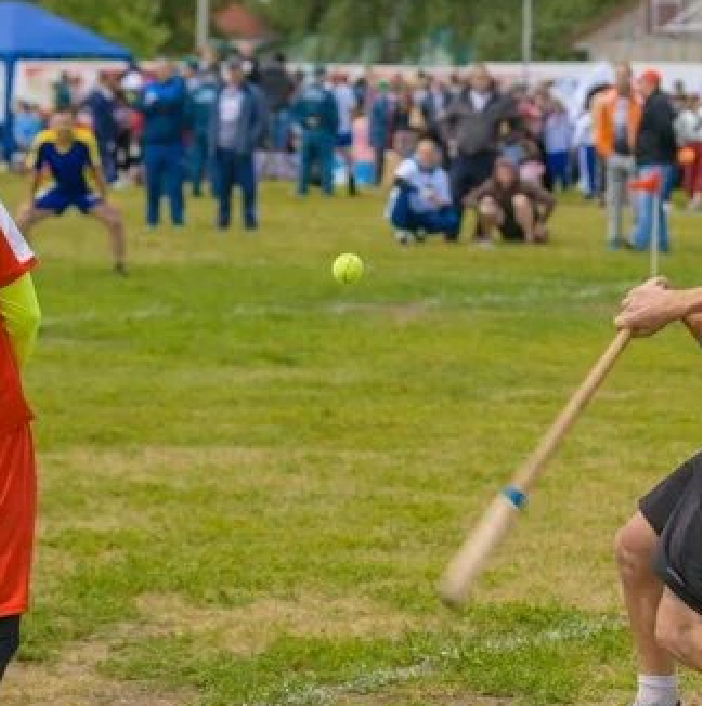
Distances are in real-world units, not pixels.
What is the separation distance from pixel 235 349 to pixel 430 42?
59.3 m

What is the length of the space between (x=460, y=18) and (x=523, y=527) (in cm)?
6292

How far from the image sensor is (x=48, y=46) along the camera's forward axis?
39.0m

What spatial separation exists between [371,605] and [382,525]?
1521 mm

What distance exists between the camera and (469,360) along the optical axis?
16.1m

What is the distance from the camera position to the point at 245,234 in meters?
26.7

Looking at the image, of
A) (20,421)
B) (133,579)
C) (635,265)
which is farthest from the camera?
(635,265)

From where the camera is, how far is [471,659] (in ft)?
26.8

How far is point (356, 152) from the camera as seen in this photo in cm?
3906

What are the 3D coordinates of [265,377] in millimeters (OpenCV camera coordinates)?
(-543, 158, 15175)

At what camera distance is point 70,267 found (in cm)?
2206

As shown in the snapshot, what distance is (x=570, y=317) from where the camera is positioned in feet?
61.9

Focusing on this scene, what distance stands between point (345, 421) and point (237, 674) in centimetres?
550

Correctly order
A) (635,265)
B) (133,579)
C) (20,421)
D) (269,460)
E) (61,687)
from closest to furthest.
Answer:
(20,421) < (61,687) < (133,579) < (269,460) < (635,265)

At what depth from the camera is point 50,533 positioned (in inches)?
405

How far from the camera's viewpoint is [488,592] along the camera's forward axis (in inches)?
363

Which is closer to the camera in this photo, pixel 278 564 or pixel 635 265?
pixel 278 564

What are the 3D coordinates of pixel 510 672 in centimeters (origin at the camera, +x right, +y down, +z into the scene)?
(53, 107, 797)

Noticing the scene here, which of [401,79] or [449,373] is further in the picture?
[401,79]

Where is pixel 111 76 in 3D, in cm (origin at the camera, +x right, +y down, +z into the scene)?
(-393, -454, 3930)

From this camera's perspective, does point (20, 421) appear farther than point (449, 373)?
No

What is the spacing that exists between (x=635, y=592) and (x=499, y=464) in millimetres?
5116

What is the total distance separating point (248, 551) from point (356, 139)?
29471 millimetres
